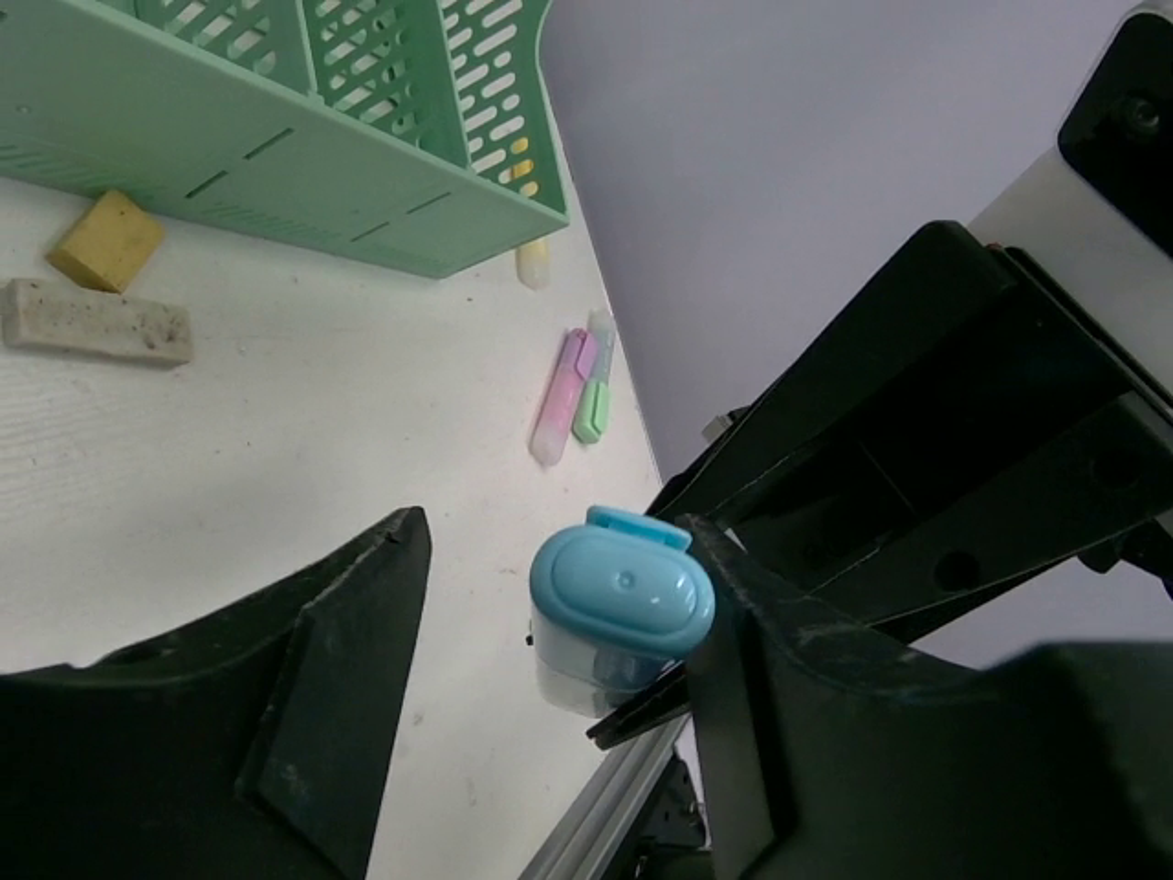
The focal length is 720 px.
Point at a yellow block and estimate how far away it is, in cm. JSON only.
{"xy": [109, 241], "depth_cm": 23.8}
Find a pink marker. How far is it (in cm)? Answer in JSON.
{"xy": [554, 393], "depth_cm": 48.2}
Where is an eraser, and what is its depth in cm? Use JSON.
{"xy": [98, 321], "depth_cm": 23.1}
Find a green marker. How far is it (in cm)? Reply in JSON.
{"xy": [591, 384], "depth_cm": 51.8}
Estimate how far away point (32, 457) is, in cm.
21.8
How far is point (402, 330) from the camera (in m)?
0.374
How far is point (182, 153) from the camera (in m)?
0.233
